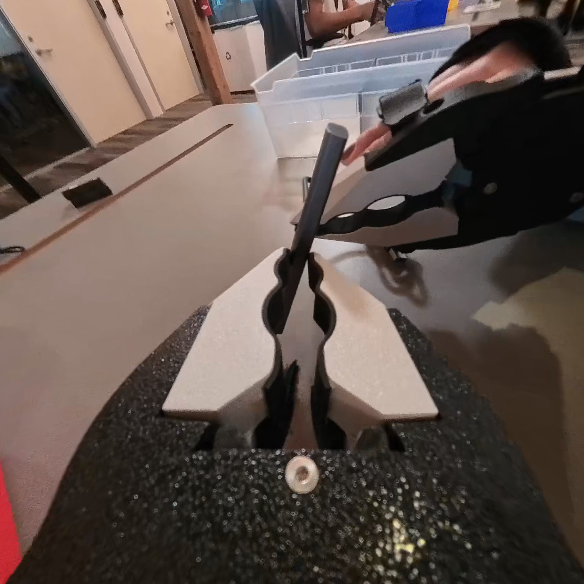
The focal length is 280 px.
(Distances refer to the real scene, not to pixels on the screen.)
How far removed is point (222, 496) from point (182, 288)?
0.783ft

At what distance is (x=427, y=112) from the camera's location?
4.84 inches

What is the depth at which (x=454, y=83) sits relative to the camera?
140 mm

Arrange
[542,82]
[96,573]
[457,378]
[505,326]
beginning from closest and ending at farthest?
[96,573] < [457,378] < [542,82] < [505,326]

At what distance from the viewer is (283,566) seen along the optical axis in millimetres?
42

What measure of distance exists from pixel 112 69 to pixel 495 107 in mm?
4833

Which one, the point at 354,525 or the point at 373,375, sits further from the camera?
the point at 373,375

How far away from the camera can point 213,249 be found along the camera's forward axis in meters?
0.299

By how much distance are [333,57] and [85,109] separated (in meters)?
4.119

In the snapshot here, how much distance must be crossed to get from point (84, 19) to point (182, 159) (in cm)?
433.3

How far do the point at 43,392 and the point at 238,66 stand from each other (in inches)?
191.22

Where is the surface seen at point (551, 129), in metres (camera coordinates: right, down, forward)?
(0.108, -0.068, 0.109)

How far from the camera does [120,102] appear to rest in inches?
139.52

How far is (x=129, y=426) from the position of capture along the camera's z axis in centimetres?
6.2

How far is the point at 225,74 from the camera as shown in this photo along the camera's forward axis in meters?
3.965

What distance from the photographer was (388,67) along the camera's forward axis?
0.989ft

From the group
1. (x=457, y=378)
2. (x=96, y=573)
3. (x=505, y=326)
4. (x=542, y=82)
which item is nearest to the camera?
(x=96, y=573)

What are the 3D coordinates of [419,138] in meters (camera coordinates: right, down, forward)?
(0.059, -0.071, 0.123)

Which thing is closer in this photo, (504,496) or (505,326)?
(504,496)

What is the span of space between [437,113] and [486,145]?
27 millimetres

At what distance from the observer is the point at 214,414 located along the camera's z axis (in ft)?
0.212

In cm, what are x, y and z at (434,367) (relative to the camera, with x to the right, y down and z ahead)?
(3.8, 2.0, 7.4)

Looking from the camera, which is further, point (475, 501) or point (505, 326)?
point (505, 326)
